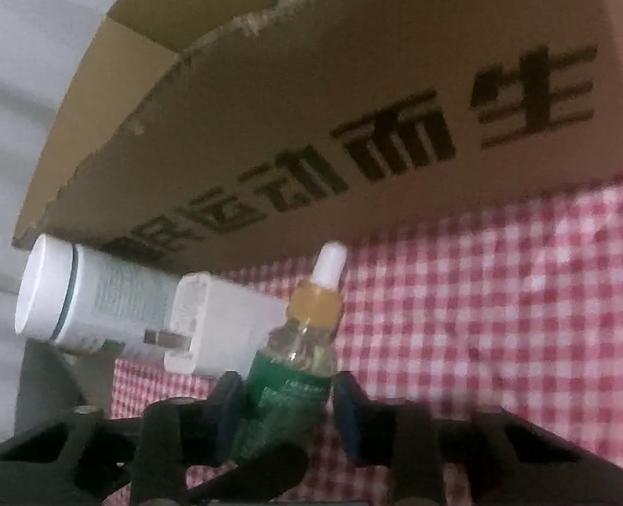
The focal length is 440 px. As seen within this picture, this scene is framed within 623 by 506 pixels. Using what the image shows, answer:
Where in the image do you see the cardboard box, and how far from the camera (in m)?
[351, 80], 0.089 m

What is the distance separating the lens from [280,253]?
20.4 centimetres

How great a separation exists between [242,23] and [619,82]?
8.0 cm

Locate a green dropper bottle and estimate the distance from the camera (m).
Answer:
[291,381], 0.129 m

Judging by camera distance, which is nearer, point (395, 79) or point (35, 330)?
point (395, 79)

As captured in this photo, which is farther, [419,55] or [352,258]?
[352,258]

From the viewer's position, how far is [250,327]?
0.180m

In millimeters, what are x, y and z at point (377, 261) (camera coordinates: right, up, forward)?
(26, -3, 175)

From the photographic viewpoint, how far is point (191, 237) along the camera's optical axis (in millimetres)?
191

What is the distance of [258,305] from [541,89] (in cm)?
13.8

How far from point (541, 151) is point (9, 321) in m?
1.111

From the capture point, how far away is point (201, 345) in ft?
0.539

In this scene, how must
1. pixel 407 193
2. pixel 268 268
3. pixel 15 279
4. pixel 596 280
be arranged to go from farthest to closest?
pixel 15 279, pixel 268 268, pixel 407 193, pixel 596 280

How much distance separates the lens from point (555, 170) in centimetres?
11.0

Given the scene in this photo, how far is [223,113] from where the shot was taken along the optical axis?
104 millimetres

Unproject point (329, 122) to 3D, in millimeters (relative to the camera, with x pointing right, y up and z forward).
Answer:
(5, 32, 106)

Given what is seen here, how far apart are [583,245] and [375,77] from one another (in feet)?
0.279

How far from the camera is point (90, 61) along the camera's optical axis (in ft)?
0.915

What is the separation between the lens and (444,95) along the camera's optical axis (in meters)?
0.090
